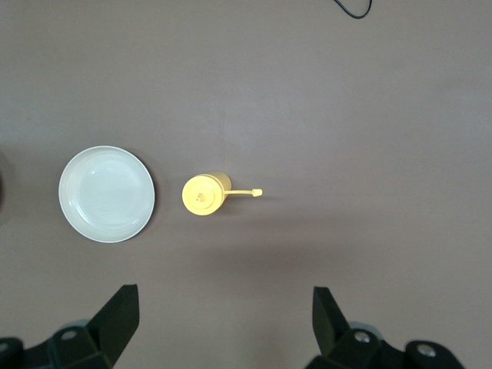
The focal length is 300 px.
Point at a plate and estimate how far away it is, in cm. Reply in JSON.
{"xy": [106, 194], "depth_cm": 62.3}
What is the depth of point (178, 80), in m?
0.603
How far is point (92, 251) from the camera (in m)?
0.640
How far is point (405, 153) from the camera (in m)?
0.603
